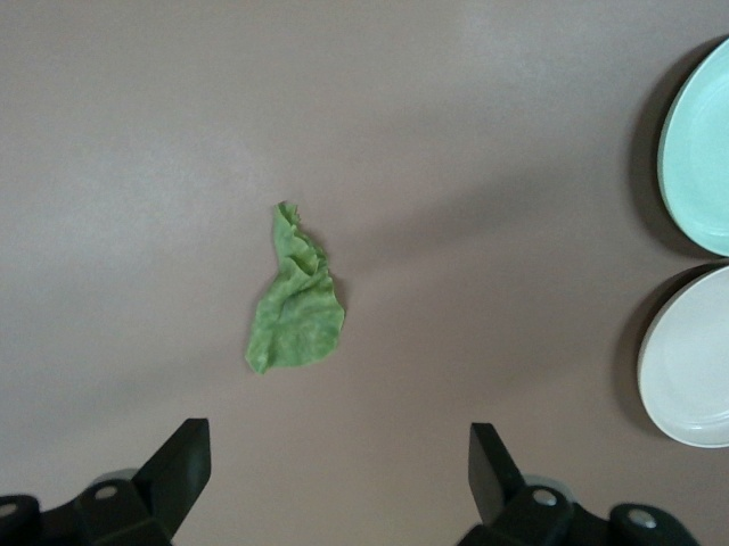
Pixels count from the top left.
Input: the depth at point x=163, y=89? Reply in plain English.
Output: About 337 mm.
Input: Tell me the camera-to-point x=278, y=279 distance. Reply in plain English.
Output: Depth: 368 mm.
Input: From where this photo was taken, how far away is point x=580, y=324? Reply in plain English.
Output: 426 mm or so.
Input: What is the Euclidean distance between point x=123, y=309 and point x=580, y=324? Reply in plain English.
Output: 420 mm
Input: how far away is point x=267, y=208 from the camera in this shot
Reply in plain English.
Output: I'd estimate 369 mm.
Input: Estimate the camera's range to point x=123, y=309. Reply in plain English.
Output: Around 378 mm.
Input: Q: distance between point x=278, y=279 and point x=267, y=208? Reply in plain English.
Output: Looks like 60 mm.
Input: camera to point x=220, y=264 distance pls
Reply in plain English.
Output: Roughly 377 mm from the viewpoint.
